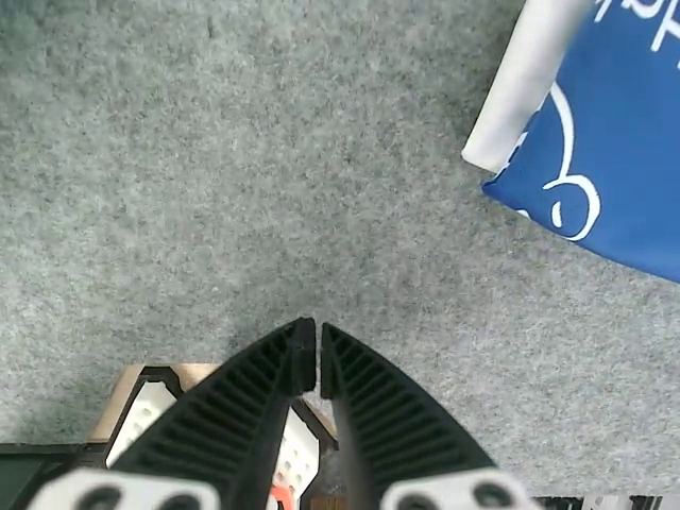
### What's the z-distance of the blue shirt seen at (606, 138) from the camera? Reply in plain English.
In this image, the depth of the blue shirt seen at (606, 138) is roughly 16.5 cm.

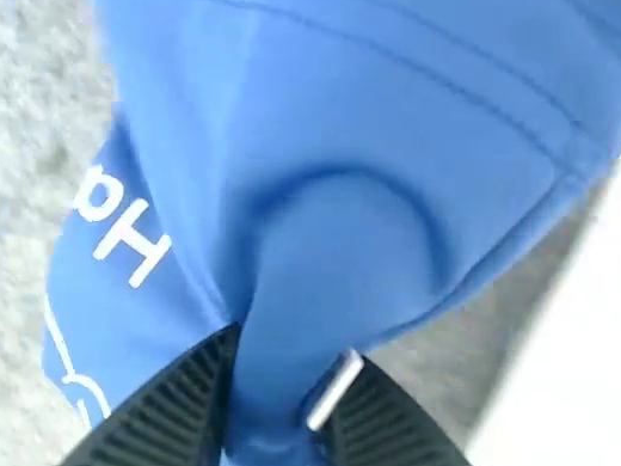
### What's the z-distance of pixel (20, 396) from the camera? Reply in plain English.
In this image, the depth of pixel (20, 396) is roughly 22.1 cm.

